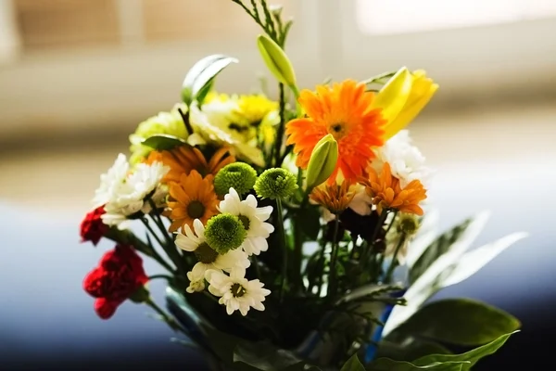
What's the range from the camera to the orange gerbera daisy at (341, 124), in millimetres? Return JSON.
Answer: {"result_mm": 787}
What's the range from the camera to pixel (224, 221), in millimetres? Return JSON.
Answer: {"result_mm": 739}
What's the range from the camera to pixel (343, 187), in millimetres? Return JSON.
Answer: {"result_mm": 787}
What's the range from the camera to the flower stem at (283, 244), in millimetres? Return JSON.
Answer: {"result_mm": 798}
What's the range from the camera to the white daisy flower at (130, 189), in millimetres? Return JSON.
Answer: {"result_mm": 811}
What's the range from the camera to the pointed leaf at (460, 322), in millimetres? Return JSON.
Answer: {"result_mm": 905}
